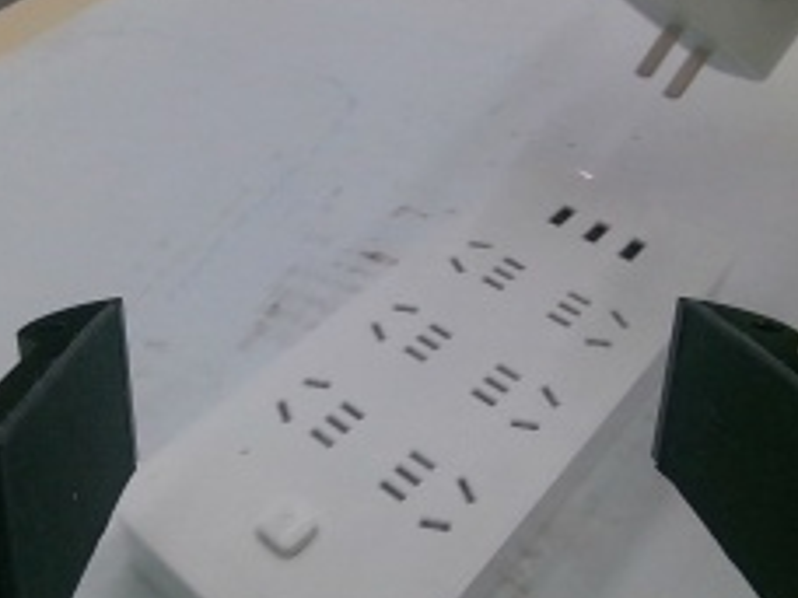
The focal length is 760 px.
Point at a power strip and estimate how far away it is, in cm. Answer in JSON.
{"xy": [337, 505], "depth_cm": 19.5}
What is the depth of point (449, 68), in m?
0.426
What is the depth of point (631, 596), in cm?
20.6
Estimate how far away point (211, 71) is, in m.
0.420
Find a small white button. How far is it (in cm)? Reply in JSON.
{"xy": [288, 526], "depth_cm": 18.8}
